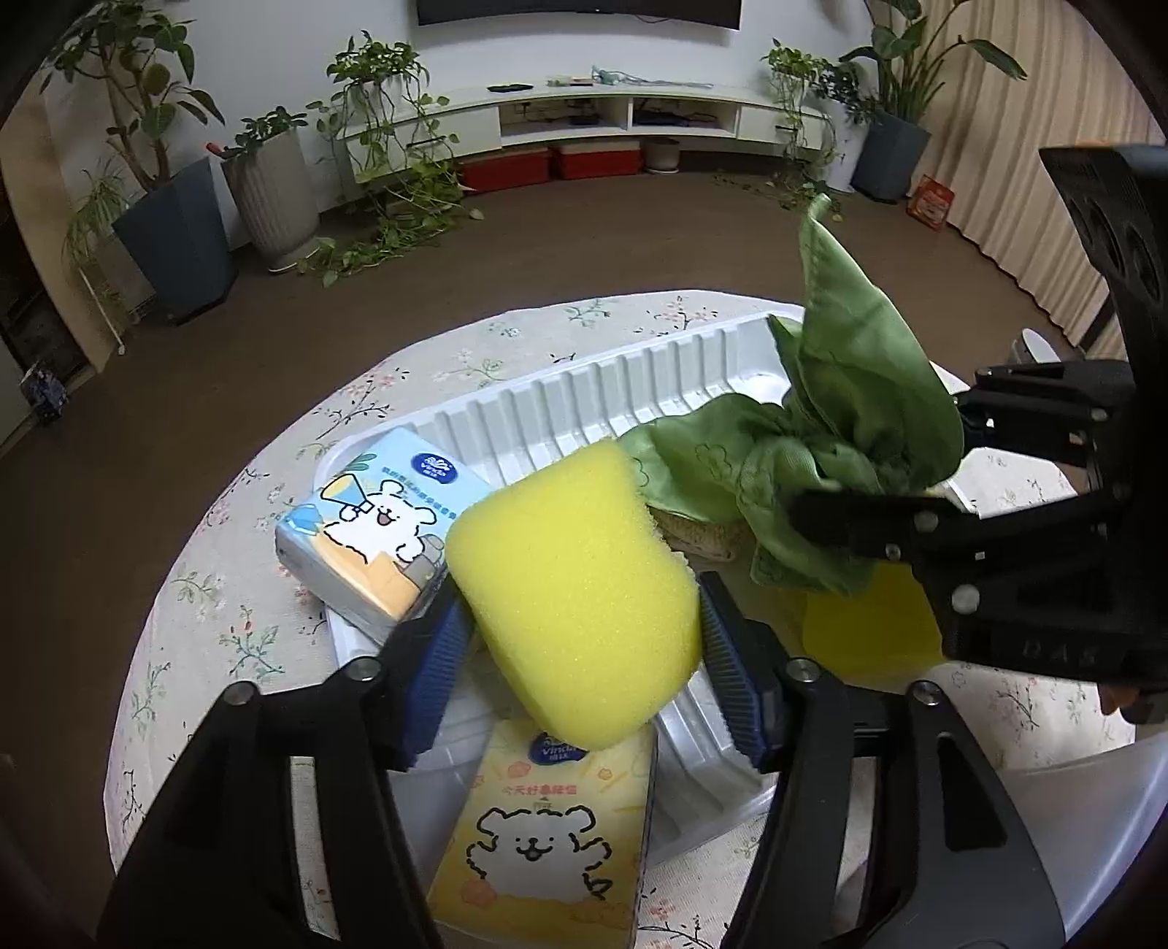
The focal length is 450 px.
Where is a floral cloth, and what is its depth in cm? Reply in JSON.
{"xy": [220, 606], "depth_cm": 16.0}
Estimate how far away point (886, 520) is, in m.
0.104
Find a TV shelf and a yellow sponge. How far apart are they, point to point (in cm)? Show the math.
TV shelf: pixel (585, 117), depth ~ 142.7 cm
Yellow sponge: pixel (574, 592), depth ~ 9.9 cm
Difference across the image ~ 143.8 cm
Depth difference = 142.7 - 9.9 = 132.8 cm
Total distance = sqrt(difference across the image**2 + depth difference**2) = sqrt(143.8**2 + 132.8**2) = 195.7 cm
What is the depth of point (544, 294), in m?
1.075
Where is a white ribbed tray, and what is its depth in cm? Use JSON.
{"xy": [585, 398], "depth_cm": 21.6}
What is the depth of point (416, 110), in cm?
102.2
